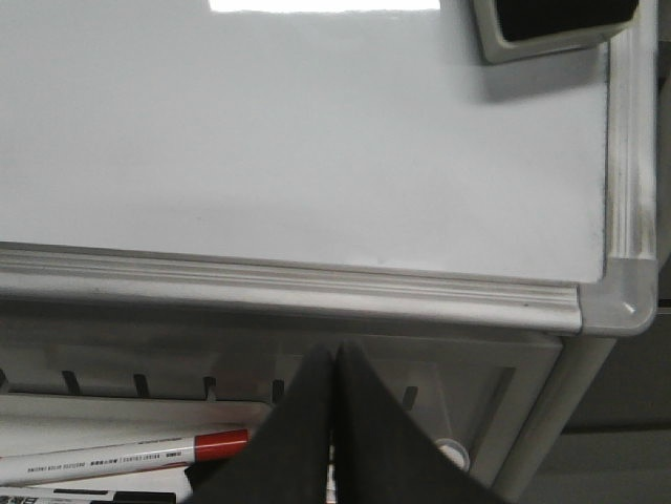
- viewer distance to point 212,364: 28.9 cm
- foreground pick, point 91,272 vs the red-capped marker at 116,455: point 91,272
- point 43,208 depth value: 19.3 cm
